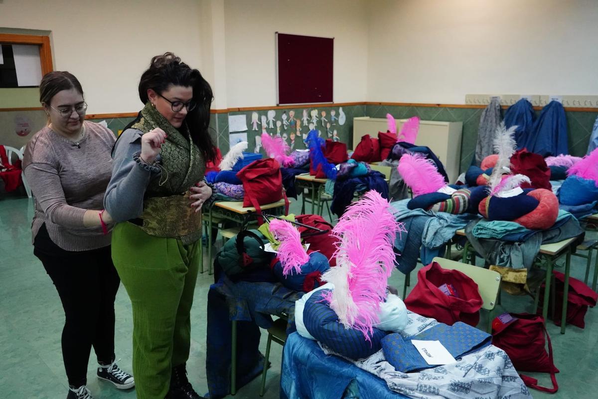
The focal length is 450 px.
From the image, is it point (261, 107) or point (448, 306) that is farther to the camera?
point (261, 107)

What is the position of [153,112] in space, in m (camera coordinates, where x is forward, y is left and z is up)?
(1.61, 0.52, 0.31)

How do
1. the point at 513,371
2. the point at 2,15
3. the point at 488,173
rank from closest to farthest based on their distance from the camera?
the point at 513,371
the point at 488,173
the point at 2,15

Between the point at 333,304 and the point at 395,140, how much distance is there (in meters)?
4.08

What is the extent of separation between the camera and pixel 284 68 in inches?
304

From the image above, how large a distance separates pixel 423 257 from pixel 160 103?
82.9 inches

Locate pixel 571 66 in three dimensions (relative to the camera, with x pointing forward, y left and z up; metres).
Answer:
(6.38, -3.83, 1.87)

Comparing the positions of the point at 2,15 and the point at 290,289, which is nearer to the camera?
the point at 290,289

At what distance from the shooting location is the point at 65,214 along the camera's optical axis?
171 centimetres

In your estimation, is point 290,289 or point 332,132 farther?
point 332,132

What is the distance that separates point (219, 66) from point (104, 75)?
162cm

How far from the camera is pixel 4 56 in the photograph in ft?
18.9

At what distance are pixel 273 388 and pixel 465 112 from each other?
644 centimetres

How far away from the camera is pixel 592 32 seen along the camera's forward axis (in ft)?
20.1

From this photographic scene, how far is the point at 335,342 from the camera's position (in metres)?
1.46

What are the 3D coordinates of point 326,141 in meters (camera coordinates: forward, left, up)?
(5.18, -0.32, 0.66)

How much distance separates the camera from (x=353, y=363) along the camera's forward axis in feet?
4.90

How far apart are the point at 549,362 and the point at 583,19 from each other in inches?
218

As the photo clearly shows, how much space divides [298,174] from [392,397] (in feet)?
12.3

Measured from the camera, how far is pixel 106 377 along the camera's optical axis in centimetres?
244

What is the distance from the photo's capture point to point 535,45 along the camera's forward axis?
263 inches

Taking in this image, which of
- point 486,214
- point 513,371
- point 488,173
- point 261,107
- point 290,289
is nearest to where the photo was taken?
point 513,371

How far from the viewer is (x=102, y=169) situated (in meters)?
1.92
